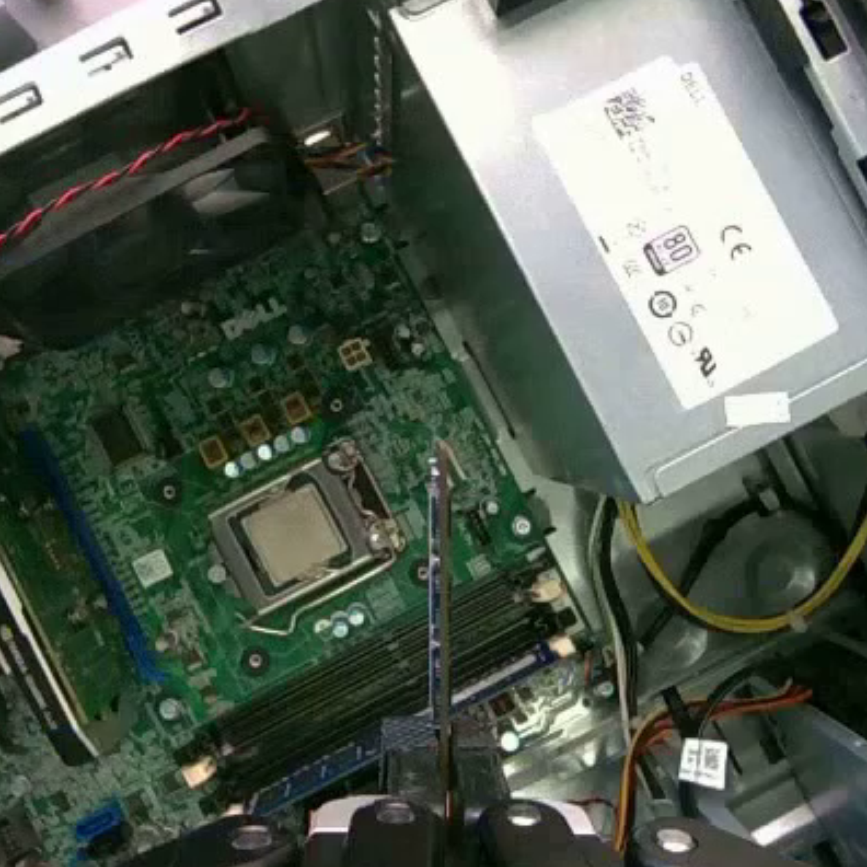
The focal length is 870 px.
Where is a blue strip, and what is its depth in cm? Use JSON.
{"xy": [33, 443], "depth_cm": 34.0}
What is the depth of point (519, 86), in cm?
20.9
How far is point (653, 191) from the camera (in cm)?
20.8
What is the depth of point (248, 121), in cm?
22.2
